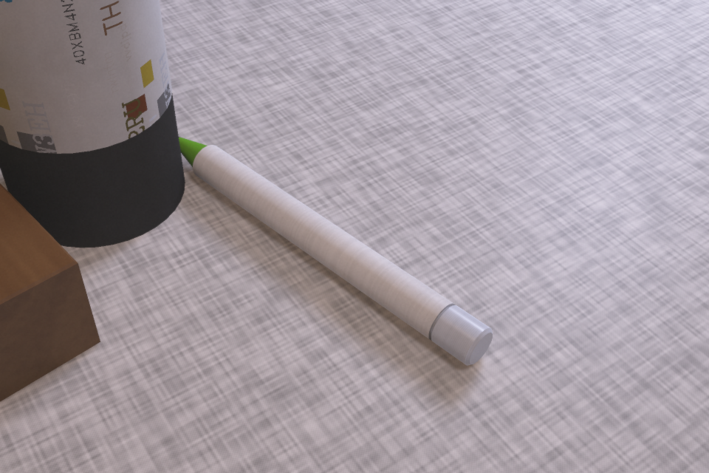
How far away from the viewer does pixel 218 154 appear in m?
0.295

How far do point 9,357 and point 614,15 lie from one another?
316 millimetres

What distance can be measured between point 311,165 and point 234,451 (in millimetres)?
124

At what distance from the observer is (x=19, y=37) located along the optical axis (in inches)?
8.78

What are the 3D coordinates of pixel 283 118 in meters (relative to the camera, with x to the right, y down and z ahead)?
(-0.029, -0.048, 0.334)

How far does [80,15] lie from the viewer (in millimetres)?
223

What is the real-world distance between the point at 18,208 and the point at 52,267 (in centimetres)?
2.8

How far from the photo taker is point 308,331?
255 millimetres

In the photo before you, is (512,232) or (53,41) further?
(512,232)

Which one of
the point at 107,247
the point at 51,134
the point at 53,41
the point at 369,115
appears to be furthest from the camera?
the point at 369,115

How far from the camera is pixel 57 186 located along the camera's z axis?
260 mm

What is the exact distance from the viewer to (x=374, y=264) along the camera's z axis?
0.258 meters

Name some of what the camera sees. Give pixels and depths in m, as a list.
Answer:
- marker [342,253]: 0.263 m

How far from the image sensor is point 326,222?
0.272 metres

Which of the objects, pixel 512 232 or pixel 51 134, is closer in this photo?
pixel 51 134

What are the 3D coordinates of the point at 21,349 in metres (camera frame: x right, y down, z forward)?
(-0.091, 0.031, 0.227)

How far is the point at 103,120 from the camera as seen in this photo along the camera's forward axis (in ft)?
0.810

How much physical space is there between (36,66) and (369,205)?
121mm
